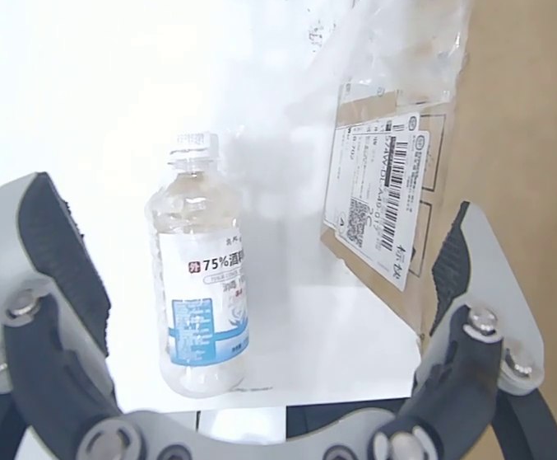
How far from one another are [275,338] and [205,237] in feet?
0.44

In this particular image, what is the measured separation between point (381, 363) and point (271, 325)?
11.0 centimetres

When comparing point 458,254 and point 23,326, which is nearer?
point 23,326

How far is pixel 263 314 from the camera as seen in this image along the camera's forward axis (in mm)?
337

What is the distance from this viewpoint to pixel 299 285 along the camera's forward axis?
0.34 m

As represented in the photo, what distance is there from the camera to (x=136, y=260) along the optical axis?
306mm

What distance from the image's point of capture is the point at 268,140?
302 mm

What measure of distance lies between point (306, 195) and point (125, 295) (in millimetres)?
165

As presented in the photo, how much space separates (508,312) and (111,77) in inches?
11.05

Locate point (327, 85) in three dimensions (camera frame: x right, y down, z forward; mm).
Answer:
(38, -113, 300)

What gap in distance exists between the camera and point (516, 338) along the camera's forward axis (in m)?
0.09

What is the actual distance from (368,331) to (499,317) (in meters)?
0.28

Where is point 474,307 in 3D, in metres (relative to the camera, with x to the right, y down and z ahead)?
(0.043, 0.017, 0.088)

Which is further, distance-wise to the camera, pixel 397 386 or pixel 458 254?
pixel 397 386

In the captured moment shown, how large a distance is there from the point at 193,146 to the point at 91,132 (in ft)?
0.27

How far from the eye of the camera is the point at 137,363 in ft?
1.07

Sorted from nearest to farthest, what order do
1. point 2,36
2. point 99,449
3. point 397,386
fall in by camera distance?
point 99,449, point 2,36, point 397,386

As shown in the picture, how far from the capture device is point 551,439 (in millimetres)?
78

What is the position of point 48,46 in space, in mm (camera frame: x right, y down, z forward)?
(-164, -130, 257)

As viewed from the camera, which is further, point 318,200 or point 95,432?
point 318,200

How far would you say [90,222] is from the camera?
293 mm

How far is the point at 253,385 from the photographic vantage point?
0.35m

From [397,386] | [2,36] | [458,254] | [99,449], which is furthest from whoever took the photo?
[397,386]
